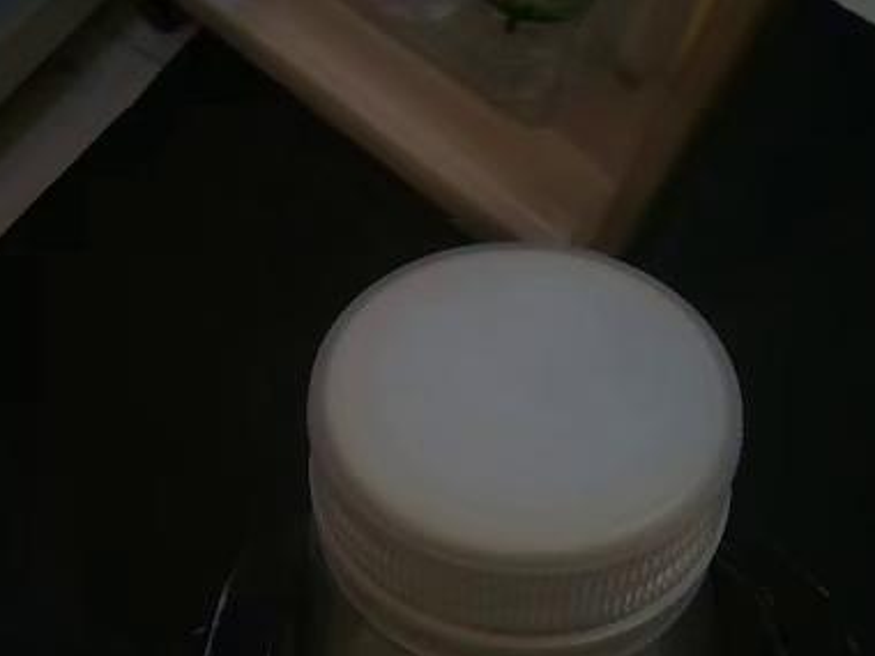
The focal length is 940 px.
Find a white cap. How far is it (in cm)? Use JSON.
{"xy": [528, 410], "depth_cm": 7.5}
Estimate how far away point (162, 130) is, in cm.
46.8
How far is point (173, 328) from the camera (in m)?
0.433
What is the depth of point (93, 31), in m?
0.488
